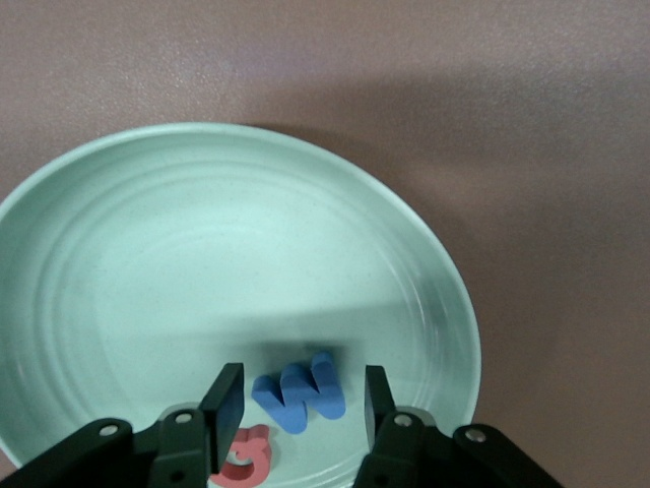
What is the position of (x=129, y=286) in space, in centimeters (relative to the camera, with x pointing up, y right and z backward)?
(-1.6, -8.5, -16.7)

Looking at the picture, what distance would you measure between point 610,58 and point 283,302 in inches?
6.07

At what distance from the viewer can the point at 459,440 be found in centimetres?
10.5

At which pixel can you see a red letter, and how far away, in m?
[245, 454], 0.187 m

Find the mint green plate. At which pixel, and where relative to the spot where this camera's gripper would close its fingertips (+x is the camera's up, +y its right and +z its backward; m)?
[204, 234], offset (0.068, -0.040, 0.005)

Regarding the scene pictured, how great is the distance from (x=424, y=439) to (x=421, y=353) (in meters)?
0.064

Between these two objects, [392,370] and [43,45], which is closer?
[43,45]

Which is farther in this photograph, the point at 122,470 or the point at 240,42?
the point at 240,42

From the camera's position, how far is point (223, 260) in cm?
16.3

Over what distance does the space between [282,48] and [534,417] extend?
7.98 inches

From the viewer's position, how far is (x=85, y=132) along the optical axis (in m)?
0.149

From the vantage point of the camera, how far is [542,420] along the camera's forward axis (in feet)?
0.639

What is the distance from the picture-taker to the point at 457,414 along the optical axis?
16.2 cm

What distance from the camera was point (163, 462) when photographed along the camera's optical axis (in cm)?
8.9

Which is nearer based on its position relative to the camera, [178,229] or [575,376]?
[178,229]

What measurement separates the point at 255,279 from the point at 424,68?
104 mm

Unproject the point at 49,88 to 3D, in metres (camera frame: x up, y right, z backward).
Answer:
(0.058, -0.102, -0.143)

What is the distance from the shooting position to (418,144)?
151 millimetres

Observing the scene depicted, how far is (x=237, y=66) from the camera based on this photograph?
0.141 metres
